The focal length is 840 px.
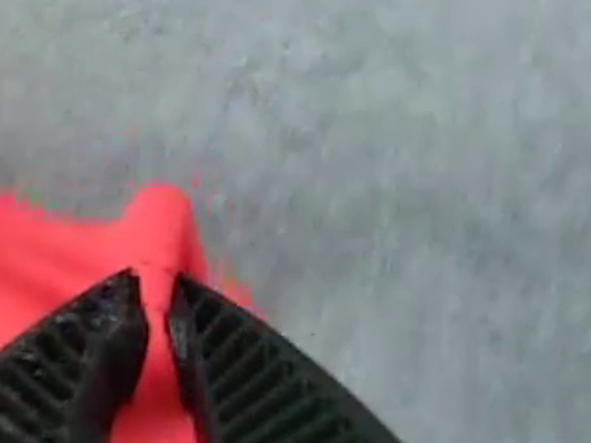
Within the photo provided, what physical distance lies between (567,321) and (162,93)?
0.648 feet

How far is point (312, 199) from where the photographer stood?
0.356 m

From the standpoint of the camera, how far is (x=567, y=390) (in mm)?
372

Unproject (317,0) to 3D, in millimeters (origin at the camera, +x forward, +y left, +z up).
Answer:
(372, -10, 97)

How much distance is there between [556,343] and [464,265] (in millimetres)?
51

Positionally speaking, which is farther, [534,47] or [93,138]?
[534,47]

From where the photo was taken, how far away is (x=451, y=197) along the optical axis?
374 mm

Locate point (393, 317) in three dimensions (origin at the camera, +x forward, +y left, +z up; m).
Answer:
(0.357, -0.040, -0.040)

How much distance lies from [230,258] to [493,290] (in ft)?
0.374

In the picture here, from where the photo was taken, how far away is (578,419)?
372 mm

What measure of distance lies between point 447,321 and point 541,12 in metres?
0.150

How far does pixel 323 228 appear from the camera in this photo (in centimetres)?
35.5

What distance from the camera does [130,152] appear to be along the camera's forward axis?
1.107 ft

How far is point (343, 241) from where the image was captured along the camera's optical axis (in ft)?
1.169

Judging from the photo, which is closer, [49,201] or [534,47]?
[49,201]

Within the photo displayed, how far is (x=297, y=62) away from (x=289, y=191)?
0.189 ft

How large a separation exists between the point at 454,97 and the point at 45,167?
181mm

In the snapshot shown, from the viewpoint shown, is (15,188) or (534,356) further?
(534,356)

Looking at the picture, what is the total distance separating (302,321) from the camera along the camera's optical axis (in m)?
0.345

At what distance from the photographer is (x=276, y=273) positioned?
345mm

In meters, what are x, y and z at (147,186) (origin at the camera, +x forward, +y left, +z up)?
(0.337, 0.060, 0.014)
